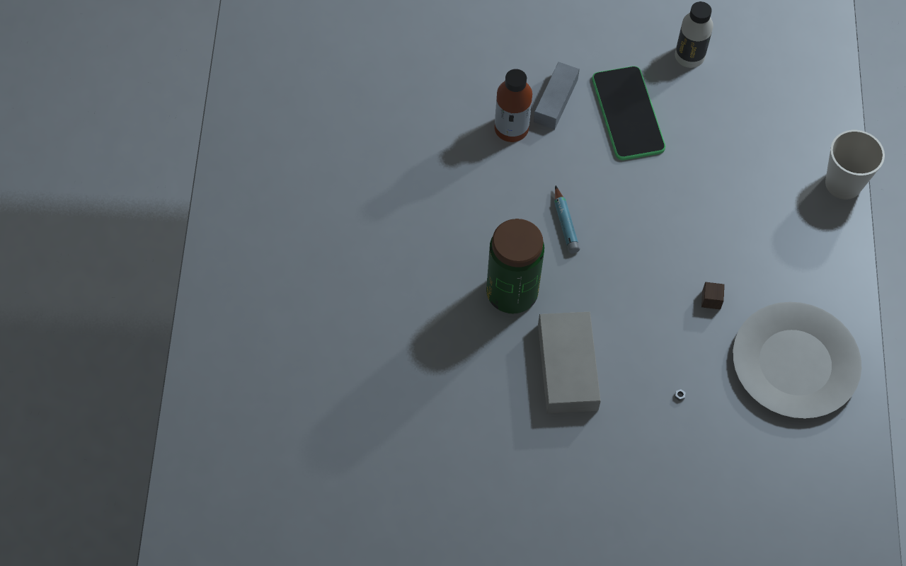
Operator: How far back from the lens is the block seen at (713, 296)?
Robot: Roughly 2.18 m from the viewpoint.
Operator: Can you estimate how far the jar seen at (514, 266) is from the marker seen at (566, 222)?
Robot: Around 0.20 m, point to point.
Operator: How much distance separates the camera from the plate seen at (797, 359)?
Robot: Maybe 2.16 m.
